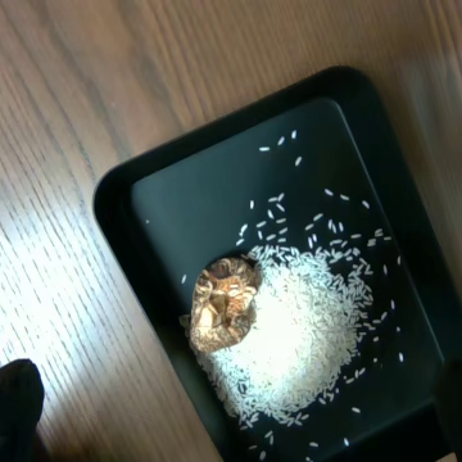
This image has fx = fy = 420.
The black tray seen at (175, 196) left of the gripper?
yes
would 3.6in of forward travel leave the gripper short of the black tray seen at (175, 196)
yes
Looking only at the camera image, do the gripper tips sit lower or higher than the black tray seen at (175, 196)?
lower
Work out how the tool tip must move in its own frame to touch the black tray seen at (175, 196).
1.7in left, 1.2in down, 7.7in forward
